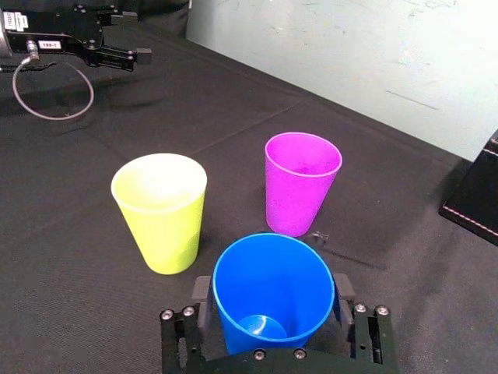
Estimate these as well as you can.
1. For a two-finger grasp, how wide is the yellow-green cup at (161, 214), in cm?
About 5.9 cm
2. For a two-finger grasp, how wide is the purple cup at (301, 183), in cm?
About 5.5 cm
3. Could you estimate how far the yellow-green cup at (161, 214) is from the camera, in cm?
About 18.9 cm
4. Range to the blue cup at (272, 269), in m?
About 0.188 m
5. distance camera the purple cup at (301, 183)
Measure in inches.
About 9.3 in
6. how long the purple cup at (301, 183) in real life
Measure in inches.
About 3.7 in
